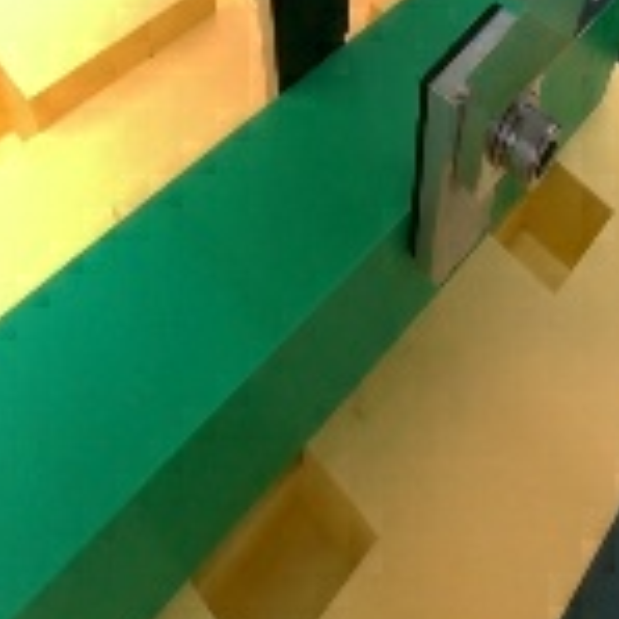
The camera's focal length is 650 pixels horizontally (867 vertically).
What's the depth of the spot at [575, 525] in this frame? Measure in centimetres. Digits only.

13.9

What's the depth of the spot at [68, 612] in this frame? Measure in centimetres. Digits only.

9.9

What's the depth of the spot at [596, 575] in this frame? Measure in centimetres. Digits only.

18.9

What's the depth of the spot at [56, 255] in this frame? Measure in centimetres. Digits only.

17.5

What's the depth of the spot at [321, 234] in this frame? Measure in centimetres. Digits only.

12.2

